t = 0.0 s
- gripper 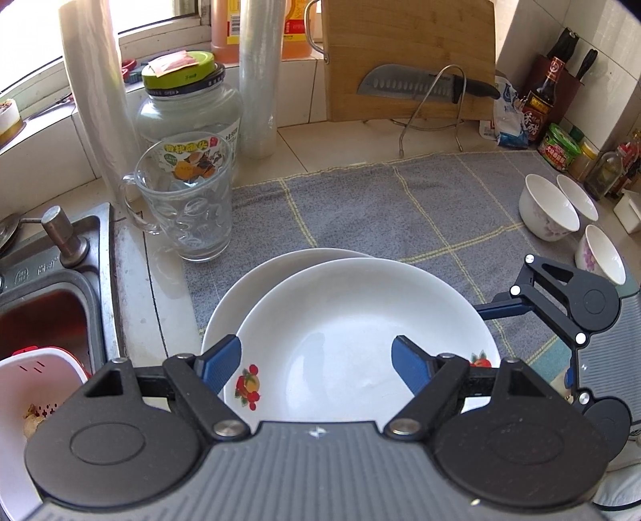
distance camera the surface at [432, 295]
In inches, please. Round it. 8
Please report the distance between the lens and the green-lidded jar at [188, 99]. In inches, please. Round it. 9
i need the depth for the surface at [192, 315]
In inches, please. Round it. 9
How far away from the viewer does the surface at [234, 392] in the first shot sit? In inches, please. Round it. 7
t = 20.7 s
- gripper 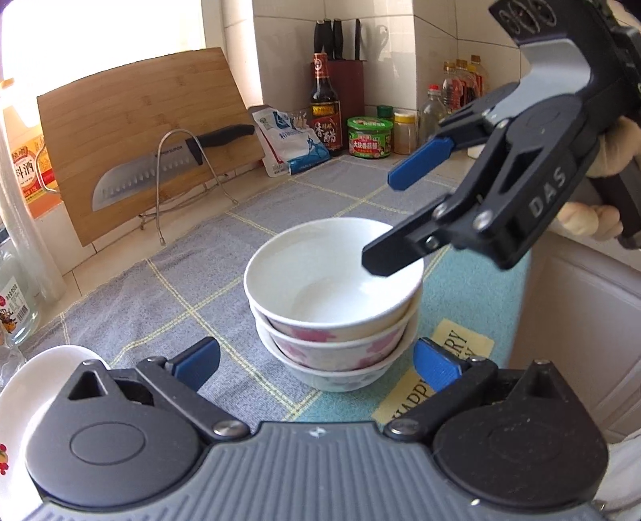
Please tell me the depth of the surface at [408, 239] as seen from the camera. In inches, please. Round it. 5
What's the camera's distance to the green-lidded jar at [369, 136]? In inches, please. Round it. 24
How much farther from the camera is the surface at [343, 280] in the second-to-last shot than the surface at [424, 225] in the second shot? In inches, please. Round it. 3
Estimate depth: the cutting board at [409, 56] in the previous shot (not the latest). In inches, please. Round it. 13
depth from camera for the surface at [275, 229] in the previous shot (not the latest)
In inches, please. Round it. 12
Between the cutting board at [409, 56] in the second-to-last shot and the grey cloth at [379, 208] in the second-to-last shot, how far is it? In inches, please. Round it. 9
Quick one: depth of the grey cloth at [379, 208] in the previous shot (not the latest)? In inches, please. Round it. 13
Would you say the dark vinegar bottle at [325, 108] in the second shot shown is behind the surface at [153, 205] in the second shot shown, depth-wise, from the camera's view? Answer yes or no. yes
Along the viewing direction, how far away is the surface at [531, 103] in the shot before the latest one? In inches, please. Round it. 19
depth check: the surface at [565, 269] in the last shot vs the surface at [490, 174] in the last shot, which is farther surface at [565, 269] in the last shot
